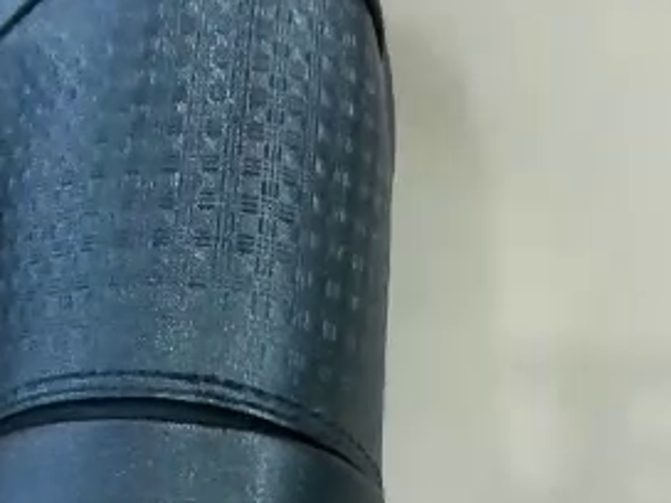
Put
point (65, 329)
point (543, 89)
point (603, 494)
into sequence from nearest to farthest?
1. point (65, 329)
2. point (603, 494)
3. point (543, 89)

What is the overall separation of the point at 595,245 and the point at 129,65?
263 millimetres

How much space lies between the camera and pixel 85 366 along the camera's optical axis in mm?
111

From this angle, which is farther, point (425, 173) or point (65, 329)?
point (425, 173)

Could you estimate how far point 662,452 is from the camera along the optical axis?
328 mm

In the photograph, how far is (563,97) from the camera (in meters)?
0.37

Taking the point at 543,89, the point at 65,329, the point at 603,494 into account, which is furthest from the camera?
the point at 543,89

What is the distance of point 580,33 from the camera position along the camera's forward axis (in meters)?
0.37

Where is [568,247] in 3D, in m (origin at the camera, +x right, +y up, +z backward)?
(0.093, 0.003, -0.353)

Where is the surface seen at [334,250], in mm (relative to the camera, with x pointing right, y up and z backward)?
(0, 0, -126)

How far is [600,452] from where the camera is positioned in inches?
13.09

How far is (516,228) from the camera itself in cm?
35.8

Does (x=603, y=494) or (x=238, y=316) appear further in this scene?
(x=603, y=494)

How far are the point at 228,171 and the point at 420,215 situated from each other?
25.0 centimetres

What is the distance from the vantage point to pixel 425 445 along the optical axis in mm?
346

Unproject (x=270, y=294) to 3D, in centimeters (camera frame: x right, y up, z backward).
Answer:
(-0.9, -0.6, -11.7)

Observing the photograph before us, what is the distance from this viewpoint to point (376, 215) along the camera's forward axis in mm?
135

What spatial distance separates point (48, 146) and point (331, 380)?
53mm

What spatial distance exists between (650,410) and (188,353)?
10.51 inches

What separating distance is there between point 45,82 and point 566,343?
0.856ft

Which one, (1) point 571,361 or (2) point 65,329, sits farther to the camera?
(1) point 571,361

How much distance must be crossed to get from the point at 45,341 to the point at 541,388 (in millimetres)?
261

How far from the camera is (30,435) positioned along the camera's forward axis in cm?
10.9
